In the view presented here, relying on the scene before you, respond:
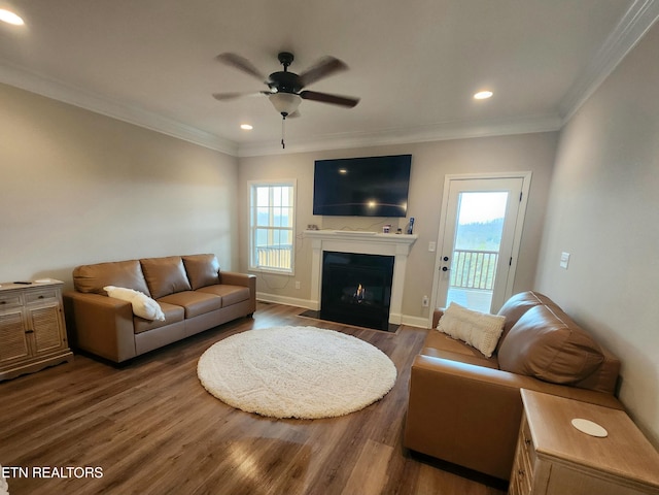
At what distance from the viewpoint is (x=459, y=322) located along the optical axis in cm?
229

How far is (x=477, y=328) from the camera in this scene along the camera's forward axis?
2141 mm

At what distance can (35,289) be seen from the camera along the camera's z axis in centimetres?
233

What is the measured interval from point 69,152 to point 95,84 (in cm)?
75

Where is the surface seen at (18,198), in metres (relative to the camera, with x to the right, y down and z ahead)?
(-2.89, -0.45, 2.47)

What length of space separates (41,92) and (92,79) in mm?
482

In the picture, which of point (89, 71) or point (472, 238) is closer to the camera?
point (89, 71)

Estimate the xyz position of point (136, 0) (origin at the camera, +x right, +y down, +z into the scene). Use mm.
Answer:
(-1149, -1468, 1583)

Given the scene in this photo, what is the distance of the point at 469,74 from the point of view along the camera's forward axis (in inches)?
87.4

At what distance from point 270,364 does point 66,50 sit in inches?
123

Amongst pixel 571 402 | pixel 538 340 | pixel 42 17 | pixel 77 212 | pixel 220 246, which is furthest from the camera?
pixel 220 246

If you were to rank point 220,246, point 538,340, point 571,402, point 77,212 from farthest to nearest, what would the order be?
point 220,246, point 77,212, point 538,340, point 571,402

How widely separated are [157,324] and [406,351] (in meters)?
2.67

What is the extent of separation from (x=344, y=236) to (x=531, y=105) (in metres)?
2.59

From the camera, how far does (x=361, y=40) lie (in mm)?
1863

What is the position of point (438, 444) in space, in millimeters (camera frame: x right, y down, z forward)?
(628, 1140, 1538)

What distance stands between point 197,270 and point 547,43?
423 cm

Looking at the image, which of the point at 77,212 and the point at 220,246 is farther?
the point at 220,246

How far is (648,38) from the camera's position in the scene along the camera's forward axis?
57.3 inches

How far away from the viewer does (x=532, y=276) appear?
3143mm

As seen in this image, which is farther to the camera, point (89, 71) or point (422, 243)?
point (422, 243)

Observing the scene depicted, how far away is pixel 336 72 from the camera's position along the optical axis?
1.85 meters

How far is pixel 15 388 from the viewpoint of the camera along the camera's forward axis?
83.6 inches
